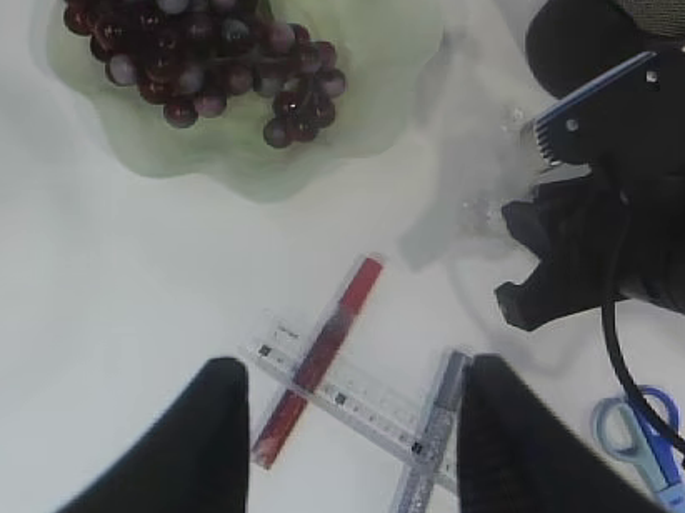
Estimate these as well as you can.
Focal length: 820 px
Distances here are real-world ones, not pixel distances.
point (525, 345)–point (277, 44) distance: 23 centimetres
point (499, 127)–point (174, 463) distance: 46 centimetres
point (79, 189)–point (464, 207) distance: 23 centimetres
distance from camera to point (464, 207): 51 centimetres
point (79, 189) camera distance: 48 centimetres
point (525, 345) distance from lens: 50 centimetres
